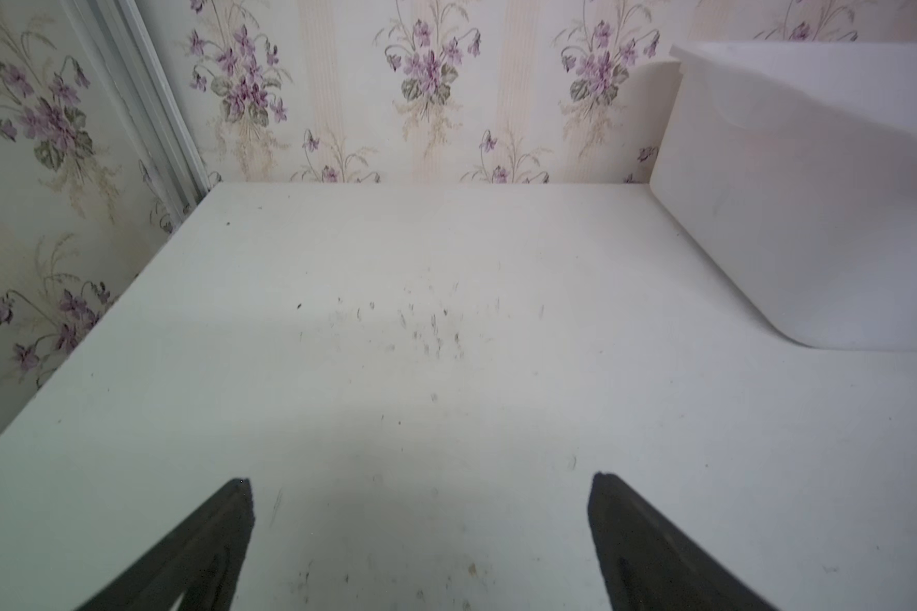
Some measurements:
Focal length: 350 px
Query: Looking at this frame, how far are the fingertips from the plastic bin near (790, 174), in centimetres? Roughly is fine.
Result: 33 cm
